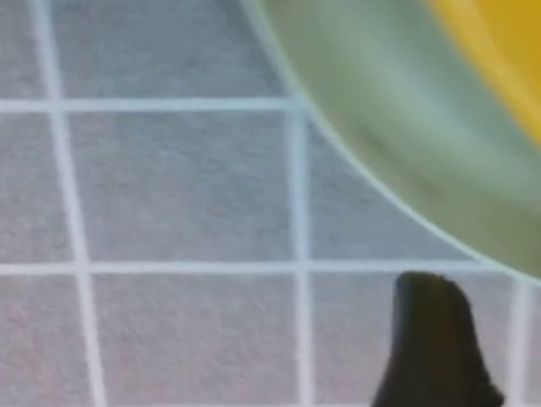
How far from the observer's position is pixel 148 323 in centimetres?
22.5

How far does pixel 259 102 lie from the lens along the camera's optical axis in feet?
0.648

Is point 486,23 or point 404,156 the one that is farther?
point 404,156

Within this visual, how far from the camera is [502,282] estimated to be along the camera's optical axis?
215mm

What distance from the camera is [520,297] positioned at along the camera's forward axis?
217mm

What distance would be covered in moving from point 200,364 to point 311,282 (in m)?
0.034

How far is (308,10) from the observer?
174 millimetres

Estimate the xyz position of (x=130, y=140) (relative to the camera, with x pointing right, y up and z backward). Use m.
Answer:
(-0.029, 0.013, -0.203)

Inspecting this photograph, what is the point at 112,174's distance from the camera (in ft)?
0.679

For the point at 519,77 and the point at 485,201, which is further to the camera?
the point at 485,201

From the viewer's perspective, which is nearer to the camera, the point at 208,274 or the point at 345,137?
the point at 345,137

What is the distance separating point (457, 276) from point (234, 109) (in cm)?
6.1

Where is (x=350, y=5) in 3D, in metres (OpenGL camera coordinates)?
(0.015, 0.036, -0.177)

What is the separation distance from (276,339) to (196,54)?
70mm

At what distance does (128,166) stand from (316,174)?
3.9 cm

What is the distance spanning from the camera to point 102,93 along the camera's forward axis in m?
0.198

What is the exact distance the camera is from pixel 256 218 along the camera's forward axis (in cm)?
21.0

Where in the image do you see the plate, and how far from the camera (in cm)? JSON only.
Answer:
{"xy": [318, 89], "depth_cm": 17.8}
